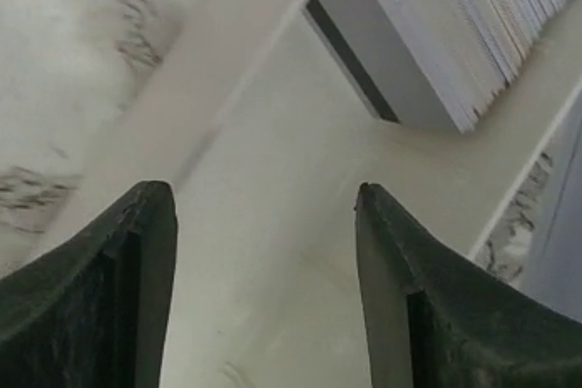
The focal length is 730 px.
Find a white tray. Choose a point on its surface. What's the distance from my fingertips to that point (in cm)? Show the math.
Where the fingertips would meet: at (263, 197), depth ≈ 14.9 cm
White tray: at (251, 54), depth ≈ 19.9 cm
Ahead = object depth − fingertip depth = 19.9 − 14.9 = 5.0 cm
Right of the fingertips ≈ -0.5 cm
Down from the fingertips ≈ -3.3 cm
Total distance = √(ahead² + right² + down²) = √(5.0² + (-0.5)² + (-3.3)²) = 6.0 cm
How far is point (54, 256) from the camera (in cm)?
10.2
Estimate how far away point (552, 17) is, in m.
0.259
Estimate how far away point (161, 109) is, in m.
0.235
